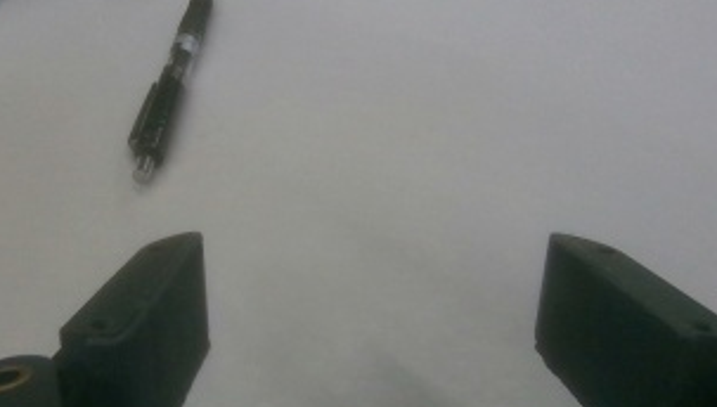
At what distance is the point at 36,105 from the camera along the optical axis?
0.211 metres

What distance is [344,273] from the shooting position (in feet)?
0.518

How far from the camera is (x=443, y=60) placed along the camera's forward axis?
9.43 inches

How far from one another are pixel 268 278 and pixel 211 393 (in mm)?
39

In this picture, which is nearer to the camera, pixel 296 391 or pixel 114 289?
pixel 114 289

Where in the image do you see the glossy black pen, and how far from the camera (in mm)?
(171, 81), 211 mm

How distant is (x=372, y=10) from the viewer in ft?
0.886

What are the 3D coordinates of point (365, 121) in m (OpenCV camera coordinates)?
(0.002, -0.032, 0.209)

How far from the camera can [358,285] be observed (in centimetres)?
15.5

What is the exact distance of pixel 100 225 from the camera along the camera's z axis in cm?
16.7

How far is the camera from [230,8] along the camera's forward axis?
27.0 cm

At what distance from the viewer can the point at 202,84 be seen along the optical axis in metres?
0.224

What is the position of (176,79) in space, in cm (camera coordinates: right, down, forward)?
(-7.6, -5.2, 21.3)

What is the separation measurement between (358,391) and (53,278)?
10.0cm

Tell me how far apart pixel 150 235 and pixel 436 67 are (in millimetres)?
144

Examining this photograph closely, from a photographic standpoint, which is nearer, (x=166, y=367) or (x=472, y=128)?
(x=166, y=367)

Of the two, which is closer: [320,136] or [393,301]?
[393,301]

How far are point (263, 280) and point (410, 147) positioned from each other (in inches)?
3.12
